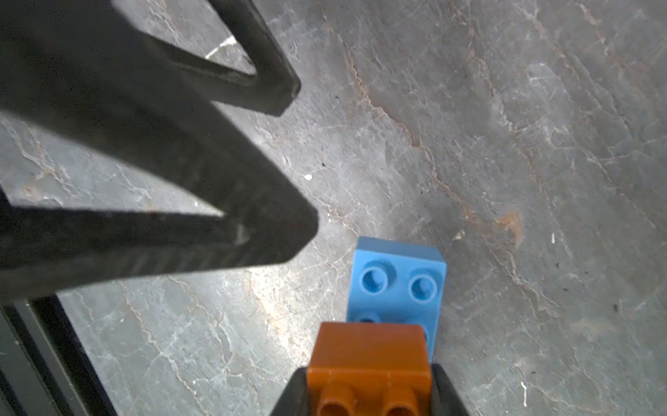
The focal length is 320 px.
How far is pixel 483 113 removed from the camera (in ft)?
0.542

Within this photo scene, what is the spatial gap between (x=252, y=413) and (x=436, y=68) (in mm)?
224

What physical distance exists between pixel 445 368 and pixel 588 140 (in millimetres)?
148

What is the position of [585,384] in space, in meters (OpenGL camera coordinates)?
(0.153, -0.100, -0.178)

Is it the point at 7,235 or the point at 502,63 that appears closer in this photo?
the point at 7,235

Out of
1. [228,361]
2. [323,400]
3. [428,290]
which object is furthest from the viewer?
[228,361]

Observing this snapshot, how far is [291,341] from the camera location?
0.200 m

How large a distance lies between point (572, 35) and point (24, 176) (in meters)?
0.319

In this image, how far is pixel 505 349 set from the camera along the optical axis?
182 mm

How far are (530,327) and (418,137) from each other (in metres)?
0.124

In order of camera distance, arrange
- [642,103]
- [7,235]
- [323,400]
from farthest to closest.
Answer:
1. [642,103]
2. [323,400]
3. [7,235]

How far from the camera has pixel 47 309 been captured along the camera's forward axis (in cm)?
22.2

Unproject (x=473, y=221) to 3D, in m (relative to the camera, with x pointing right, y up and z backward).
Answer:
(0.081, -0.007, -0.174)

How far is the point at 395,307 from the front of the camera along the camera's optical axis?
10.6 cm

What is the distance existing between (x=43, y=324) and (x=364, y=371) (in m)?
0.237

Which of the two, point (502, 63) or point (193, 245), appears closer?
point (193, 245)

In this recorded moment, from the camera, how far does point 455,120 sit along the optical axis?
0.168 metres

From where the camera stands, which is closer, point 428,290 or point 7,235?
point 7,235

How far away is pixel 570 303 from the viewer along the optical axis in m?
0.173

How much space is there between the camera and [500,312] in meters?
0.179

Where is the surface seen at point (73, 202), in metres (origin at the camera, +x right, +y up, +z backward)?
(-0.152, 0.003, -0.206)

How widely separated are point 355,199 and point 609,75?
15.0cm

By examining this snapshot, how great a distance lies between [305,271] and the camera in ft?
0.631
